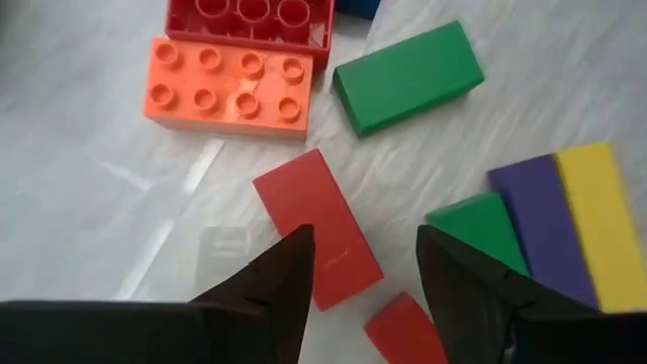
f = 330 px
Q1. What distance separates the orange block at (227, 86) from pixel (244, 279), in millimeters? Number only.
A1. 86

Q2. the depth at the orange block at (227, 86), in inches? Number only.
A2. 5.0

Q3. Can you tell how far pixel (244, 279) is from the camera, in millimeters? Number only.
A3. 70

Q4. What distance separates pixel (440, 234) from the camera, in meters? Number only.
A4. 0.096

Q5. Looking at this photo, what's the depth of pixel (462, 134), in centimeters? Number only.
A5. 15.8

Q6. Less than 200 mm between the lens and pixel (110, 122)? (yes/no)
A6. Yes

